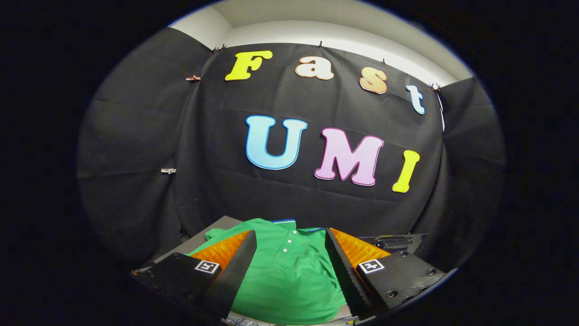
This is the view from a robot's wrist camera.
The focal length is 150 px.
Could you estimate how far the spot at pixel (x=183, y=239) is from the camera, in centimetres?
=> 87.7 cm
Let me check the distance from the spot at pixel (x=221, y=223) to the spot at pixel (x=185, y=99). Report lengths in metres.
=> 0.987 m
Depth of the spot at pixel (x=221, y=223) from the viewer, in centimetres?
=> 39.8 cm
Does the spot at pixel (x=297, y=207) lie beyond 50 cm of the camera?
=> Yep
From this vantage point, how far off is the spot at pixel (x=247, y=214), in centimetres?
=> 85.8 cm
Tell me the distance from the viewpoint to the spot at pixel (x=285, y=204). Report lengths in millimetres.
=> 834 mm
